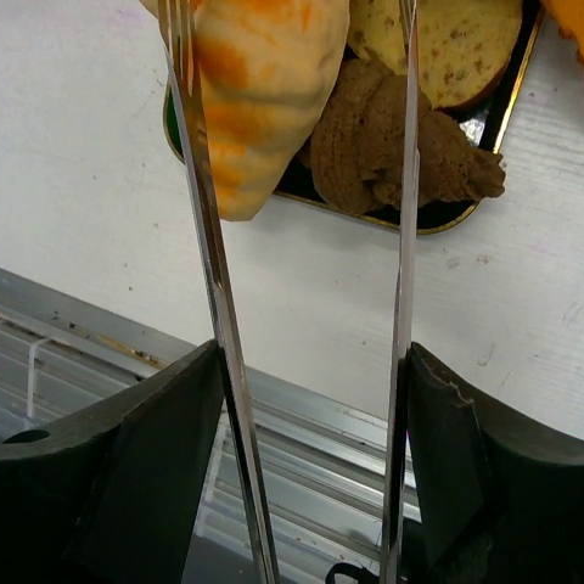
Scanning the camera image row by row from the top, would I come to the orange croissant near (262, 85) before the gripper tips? yes
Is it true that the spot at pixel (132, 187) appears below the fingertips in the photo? no
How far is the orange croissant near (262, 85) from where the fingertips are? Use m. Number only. 0.098
